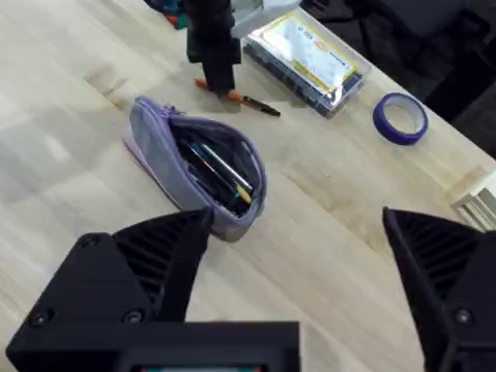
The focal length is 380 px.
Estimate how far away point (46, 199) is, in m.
0.47
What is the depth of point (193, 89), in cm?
59.6
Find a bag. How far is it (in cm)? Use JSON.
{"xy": [159, 123], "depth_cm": 45.1}
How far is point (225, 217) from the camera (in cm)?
45.1
